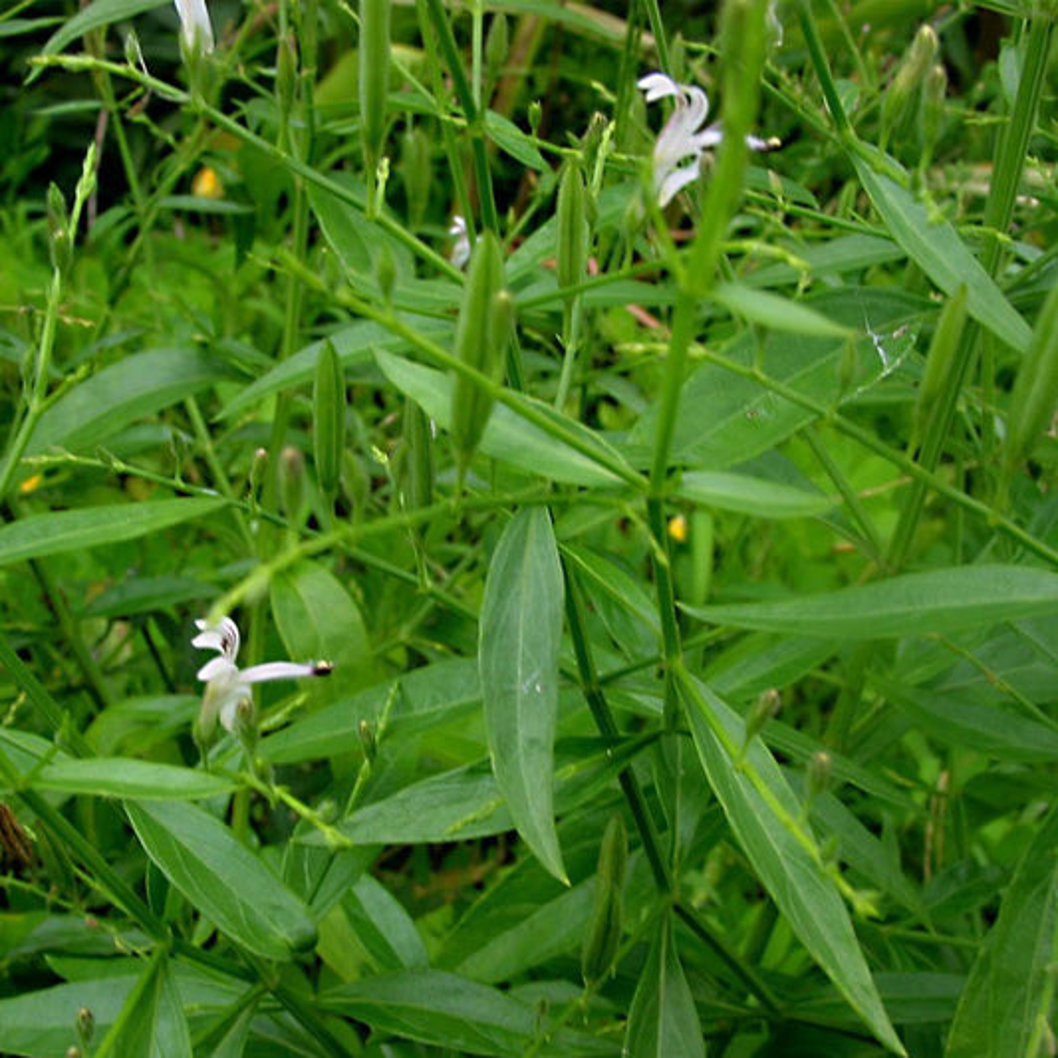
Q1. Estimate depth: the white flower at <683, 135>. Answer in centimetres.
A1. 19.5 cm.

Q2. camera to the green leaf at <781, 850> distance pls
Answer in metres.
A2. 0.181 m.

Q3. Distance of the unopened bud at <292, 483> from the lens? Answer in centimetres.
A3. 18.1 cm.

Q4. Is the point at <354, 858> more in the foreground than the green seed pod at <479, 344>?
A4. Nope.

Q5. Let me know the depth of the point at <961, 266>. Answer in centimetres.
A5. 19.5 cm.

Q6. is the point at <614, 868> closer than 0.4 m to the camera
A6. Yep.

